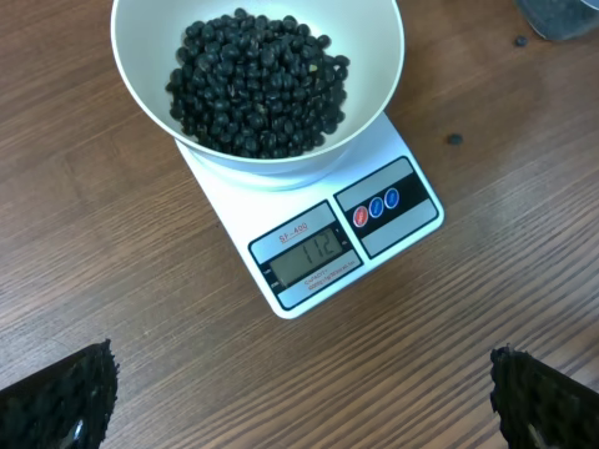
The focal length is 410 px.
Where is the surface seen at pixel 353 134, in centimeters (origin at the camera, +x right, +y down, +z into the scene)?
(3.0, -5.0, 22.3)

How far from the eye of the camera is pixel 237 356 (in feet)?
0.958

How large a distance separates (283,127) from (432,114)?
5.89 inches

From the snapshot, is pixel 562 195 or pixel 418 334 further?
pixel 562 195

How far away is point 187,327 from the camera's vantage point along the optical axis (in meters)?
0.293

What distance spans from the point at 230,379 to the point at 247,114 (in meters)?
0.185

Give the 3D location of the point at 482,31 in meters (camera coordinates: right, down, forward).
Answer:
(0.172, -0.181, 0.372)

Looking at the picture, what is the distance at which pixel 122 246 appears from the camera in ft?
0.985

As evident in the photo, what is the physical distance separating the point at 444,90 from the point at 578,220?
0.162 meters

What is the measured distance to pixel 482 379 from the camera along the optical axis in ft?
1.000

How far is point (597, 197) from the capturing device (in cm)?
34.7

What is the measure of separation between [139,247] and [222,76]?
5.38 inches

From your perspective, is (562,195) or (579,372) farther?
(562,195)

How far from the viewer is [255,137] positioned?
0.890 feet

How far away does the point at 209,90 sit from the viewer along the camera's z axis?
0.268m

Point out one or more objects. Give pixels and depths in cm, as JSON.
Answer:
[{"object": "round plain white bowl", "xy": [139, 75], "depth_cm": 23.5}, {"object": "small white rectangular kitchen scale", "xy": [343, 237], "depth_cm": 29.8}]

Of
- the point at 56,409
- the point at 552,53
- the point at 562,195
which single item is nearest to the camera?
the point at 56,409

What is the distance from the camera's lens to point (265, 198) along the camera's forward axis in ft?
0.960
